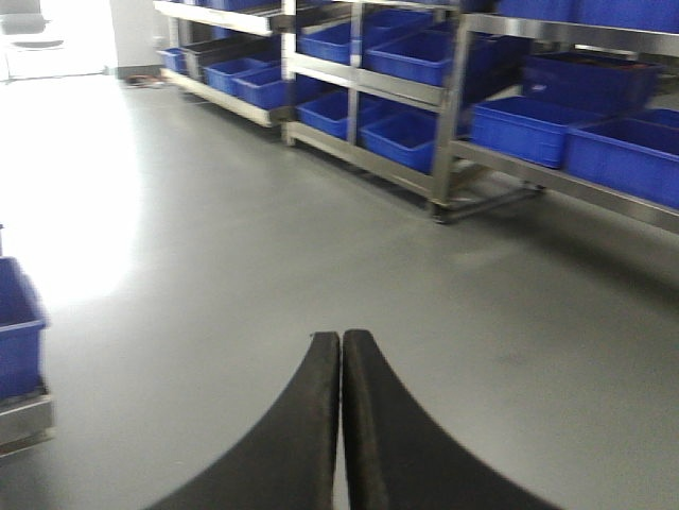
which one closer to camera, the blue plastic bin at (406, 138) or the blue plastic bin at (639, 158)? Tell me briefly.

The blue plastic bin at (639, 158).

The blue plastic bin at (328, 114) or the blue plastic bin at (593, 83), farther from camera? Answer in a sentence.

That's the blue plastic bin at (328, 114).

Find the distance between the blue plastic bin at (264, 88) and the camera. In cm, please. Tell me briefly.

Around 331 cm.

